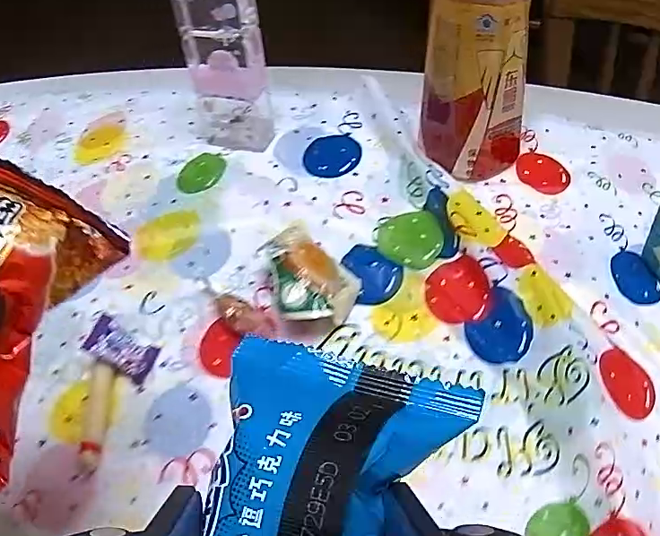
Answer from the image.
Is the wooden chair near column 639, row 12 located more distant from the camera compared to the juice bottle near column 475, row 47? Yes
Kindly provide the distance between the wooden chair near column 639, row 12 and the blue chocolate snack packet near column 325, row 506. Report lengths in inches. Looks like 31.2 in.
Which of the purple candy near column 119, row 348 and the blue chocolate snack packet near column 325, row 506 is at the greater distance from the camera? The more distant is the purple candy.
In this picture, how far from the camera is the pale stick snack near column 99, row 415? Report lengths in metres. That's 0.356 m.
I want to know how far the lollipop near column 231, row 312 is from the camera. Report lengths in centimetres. About 38.3 cm from the camera.
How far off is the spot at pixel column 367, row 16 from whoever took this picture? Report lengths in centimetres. 213.3 cm.
